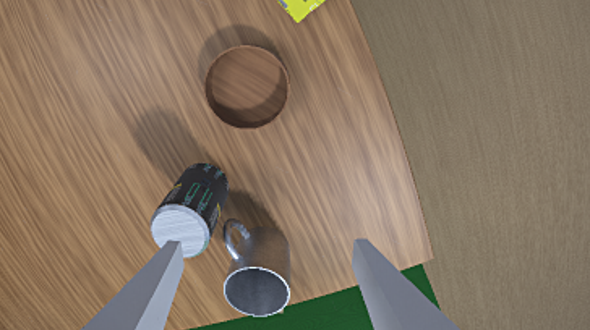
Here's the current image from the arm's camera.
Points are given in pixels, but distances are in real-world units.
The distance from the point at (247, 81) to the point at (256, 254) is 20.4 cm.
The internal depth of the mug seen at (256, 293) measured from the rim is 9.3 cm.
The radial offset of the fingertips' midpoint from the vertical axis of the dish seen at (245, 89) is 5.0 cm.
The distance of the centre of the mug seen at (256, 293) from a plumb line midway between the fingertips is 21.6 cm.
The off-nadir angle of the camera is 22 deg.
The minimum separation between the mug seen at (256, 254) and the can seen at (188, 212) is 1.0 cm.
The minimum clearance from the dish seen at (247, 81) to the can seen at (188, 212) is 6.5 cm.
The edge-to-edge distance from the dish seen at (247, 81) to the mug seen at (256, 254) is 11.2 cm.
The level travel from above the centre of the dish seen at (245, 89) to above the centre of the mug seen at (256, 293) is 22.8 cm.
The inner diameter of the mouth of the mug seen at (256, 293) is 7.6 cm.
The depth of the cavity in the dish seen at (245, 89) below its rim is 2.8 cm.
